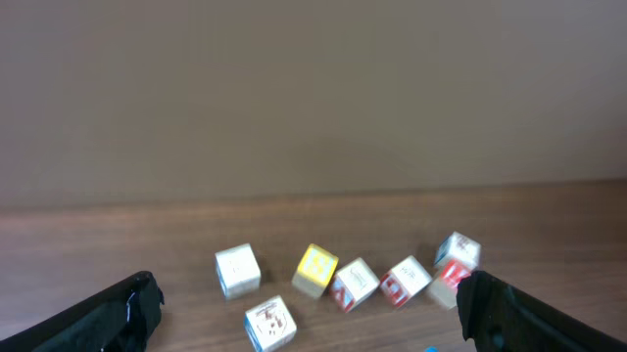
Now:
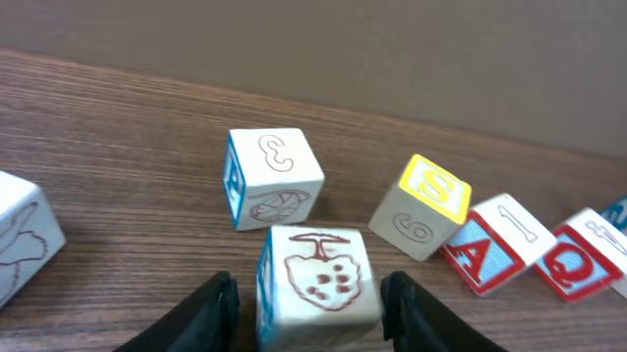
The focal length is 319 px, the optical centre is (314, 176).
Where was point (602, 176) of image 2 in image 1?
[461, 209]
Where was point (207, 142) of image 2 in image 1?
[206, 248]
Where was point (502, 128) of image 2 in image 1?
[388, 191]
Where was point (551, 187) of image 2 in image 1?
[417, 228]
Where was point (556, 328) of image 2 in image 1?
[388, 321]
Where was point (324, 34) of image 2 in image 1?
[261, 177]
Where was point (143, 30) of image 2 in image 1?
[164, 195]
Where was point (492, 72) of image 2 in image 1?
[368, 171]
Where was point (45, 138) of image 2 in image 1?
[130, 266]
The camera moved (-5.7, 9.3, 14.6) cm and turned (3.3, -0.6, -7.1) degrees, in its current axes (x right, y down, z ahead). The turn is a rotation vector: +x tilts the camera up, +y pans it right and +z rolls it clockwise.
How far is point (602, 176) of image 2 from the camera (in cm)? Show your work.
Match in image 1: (461, 209)
Lens distortion: small
With the camera's turn undone = (461, 209) rotated by (-3.3, 0.6, 7.1) degrees = (460, 246)
Parallax in x = 460 − 602 = -142 px
Pixels from centre = 460 − 314 = 146 px
Depth = (focal length × move right − pixels from centre × move ahead) ÷ parallax = (319 × (-5.7) − 146 × 14.6) ÷ (-142) = (-1818.3 − 2131.6) ÷ (-142) = -3949.9 ÷ (-142) = 27.8 cm
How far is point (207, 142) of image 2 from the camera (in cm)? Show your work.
Match in image 1: (206, 248)
Lens distortion: small
With the camera's turn undone = (206, 248) rotated by (-3.3, 0.6, 7.1) degrees = (199, 253)
Parallax in y = 253 − 142 = 111 px
Pixels from centre = 253 − 176 = 77 px
Depth = (focal length × move down − pixels from centre × move ahead) ÷ parallax = (319 × 9.3 − 77 × 14.6) ÷ 111 = (2966.7 − 1124.2) ÷ 111 = 1842.5 ÷ 111 = 16.6 cm
